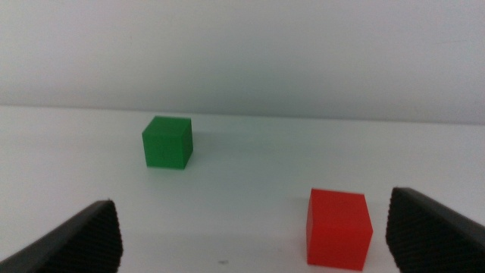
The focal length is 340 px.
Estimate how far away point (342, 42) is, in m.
0.57
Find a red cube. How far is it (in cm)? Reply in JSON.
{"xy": [339, 229], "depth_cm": 28.8}
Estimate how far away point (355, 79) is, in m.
0.60
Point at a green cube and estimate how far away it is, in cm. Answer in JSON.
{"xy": [167, 142], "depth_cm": 42.5}
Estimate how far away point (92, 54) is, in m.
0.62
